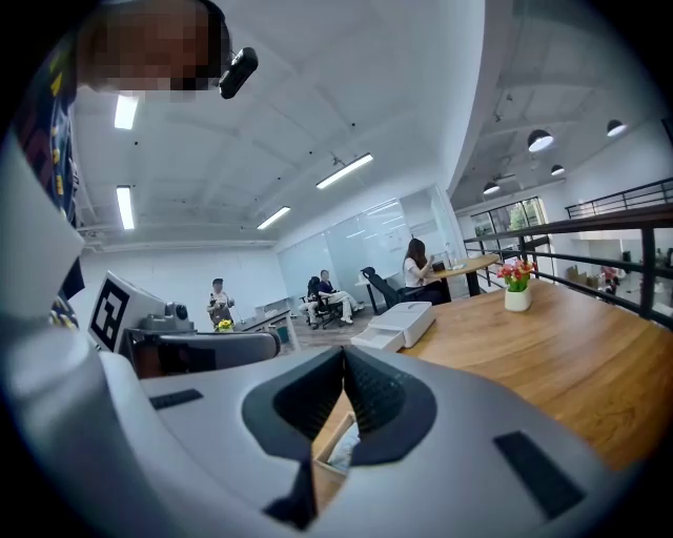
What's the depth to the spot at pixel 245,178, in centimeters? The distance from the camera to the spot at pixel 245,178 is 306.0 centimeters.
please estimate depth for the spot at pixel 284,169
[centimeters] The spot at pixel 284,169 sits 325.7 centimeters from the camera.
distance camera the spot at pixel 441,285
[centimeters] Seen from the camera, the spot at pixel 441,285 lies at a depth of 186.3 centimeters.
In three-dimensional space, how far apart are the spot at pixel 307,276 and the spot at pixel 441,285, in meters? The spot at pixel 307,276 and the spot at pixel 441,285 are 3.731 meters apart.
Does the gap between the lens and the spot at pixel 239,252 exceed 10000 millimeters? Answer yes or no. no
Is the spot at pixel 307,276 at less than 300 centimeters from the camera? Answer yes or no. no
